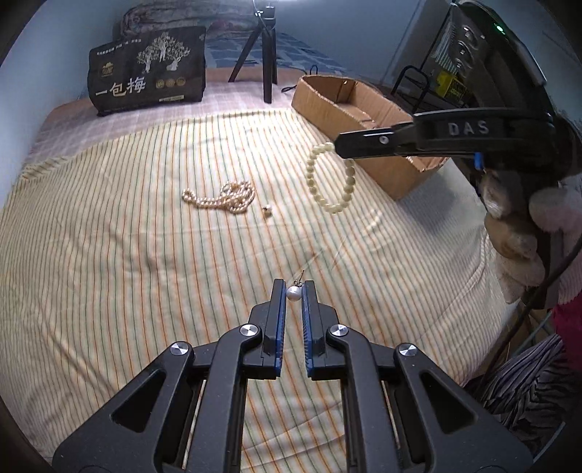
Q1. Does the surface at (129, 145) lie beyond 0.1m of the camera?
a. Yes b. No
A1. a

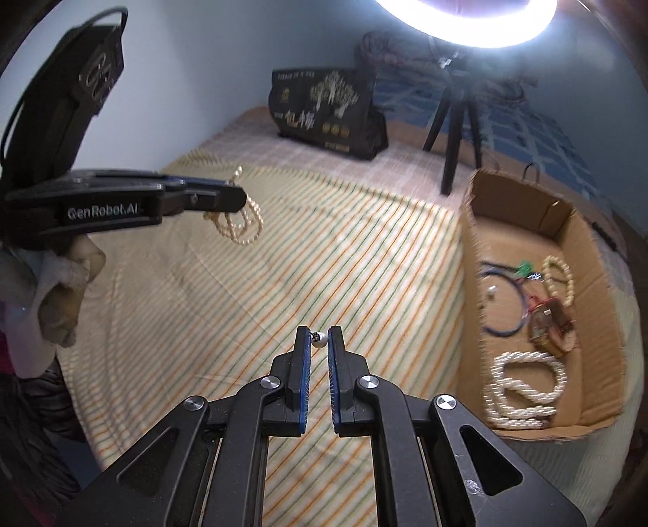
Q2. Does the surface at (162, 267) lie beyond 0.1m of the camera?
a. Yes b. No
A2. a

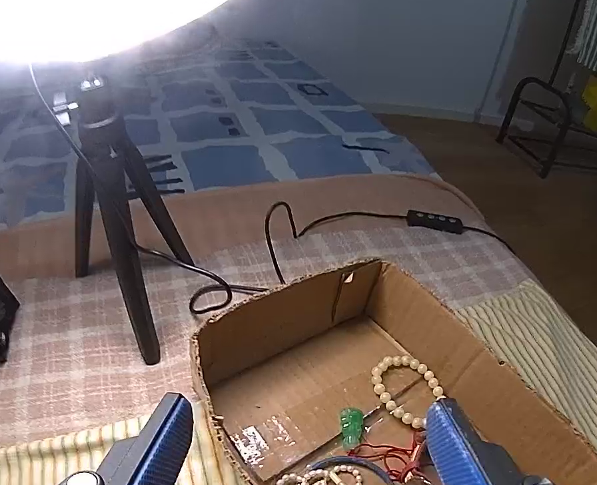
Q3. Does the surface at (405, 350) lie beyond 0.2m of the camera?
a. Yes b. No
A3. a

